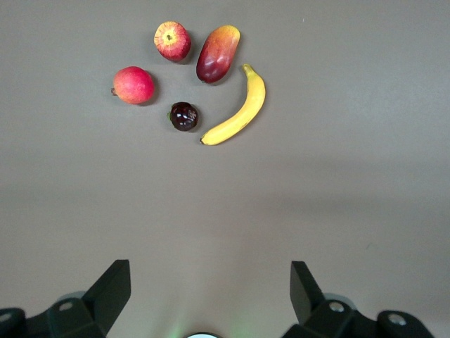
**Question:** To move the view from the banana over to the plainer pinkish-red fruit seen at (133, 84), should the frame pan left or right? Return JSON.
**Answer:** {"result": "left"}

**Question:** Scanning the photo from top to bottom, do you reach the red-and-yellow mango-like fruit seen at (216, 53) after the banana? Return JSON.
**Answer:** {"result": "no"}

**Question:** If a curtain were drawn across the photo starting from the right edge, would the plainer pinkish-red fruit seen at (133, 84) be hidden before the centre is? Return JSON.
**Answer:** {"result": "no"}

